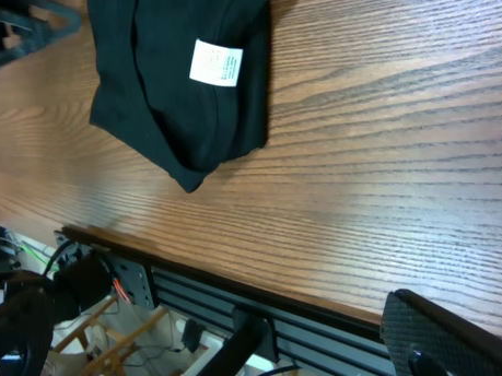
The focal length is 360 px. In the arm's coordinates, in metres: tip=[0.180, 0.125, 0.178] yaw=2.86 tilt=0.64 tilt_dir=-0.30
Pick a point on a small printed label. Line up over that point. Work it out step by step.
Small printed label: at (214, 70)
Spot straight below the gripper: (391, 137)
Error right in the image ≈ -0.108 m
Error up in the image ≈ 0.039 m
Image right, in the arm's axes = (cos(yaw), sin(yaw)) = (cos(2.86), sin(2.86)) = (-0.961, 0.278)
Image up, in the arm's axes = (-sin(yaw), cos(yaw)) = (-0.278, -0.961)
Move = error right × image right + error up × image up = -0.108 × (-0.961, 0.278) + 0.039 × (-0.278, -0.961) = (0.093, -0.068) m
New position = tip + move = (0.180, 0.125) + (0.093, -0.068) = (0.273, 0.057) m
Length of the move = √(0.093² + (-0.068)²) = 0.115 m
Lined up already (within 0.02 m)? 0.115 ≥ 0.02, so no
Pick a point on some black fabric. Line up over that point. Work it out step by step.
Black fabric: at (190, 122)
Spot straight below the gripper: (391, 137)
Error right in the image ≈ -0.161 m
Error up in the image ≈ -0.012 m, ignoring height (the point only appears above the landing spot because of the viewpoint)
Image right, in the arm's axes = (cos(yaw), sin(yaw)) = (cos(2.86), sin(2.86)) = (-0.961, 0.278)
Image up, in the arm's axes = (-sin(yaw), cos(yaw)) = (-0.278, -0.961)
Move = error right × image right + error up × image up = -0.161 × (-0.961, 0.278) + (-0.012) × (-0.278, -0.961) = (0.158, -0.033) m
New position = tip + move = (0.180, 0.125) + (0.158, -0.033) = (0.338, 0.092) m
Length of the move = √(0.158² + (-0.033)²) = 0.161 m
Lined up already (within 0.02 m)? 0.161 ≥ 0.02, so no
